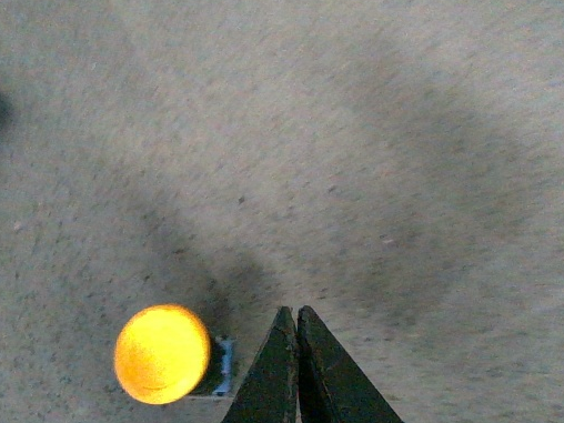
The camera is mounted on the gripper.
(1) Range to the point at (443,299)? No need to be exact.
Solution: The point at (443,299) lies at roughly 10 inches from the camera.
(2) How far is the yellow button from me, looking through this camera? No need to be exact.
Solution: In camera coordinates, the yellow button has a depth of 6 inches.
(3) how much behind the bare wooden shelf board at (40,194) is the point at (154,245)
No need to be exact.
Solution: I can't answer that: there isn't a bare wooden shelf board in the photo.
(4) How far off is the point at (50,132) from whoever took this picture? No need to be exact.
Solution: The z-distance from the camera to the point at (50,132) is 13 inches.
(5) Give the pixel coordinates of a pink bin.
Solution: There isn't a pink bin in this view.
